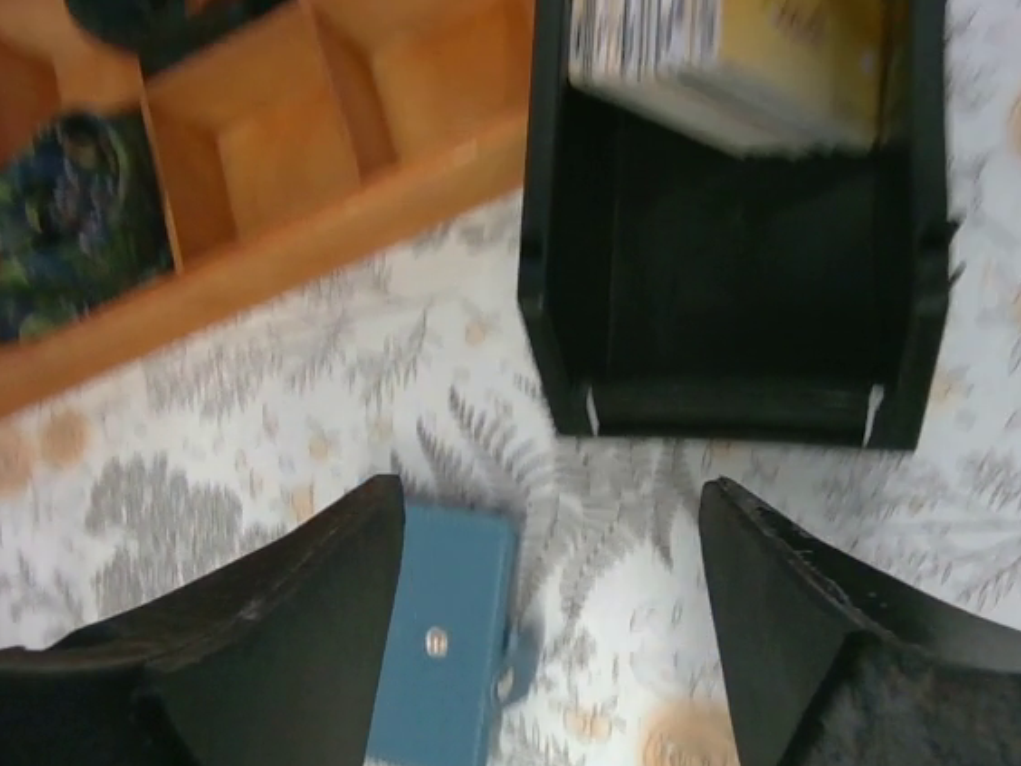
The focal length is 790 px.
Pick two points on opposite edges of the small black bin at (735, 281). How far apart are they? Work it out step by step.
True size ≈ 11.9 cm
Opposite edges: (526, 186), (945, 204)
Size in pixels = sqrt((945 - 526)^2 + (204 - 186)^2) = 419 px
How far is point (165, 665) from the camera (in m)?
0.06
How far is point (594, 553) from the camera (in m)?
0.31
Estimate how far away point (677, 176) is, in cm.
30.5
